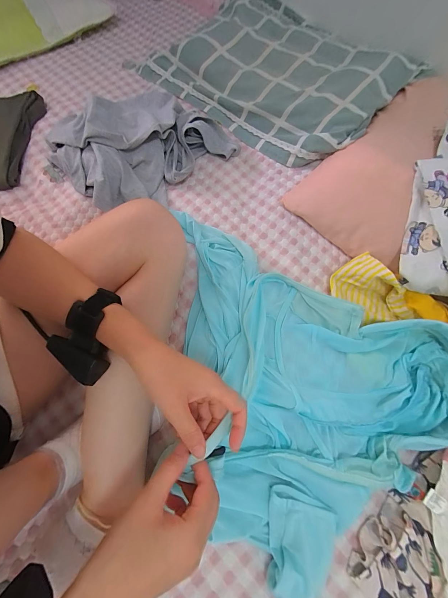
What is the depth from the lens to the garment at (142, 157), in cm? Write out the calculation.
Opposite edges: (47, 166), (239, 147)
Real size parallel to the image plane ≈ 36.6 cm
Size in the image = √((239 - 47)² + (166 - 147)²) = 193 px
Focal length ≈ 260 px
Distance = focal length · real size / size in the image = 260 · 36.6 / 193 = 49.3 cm
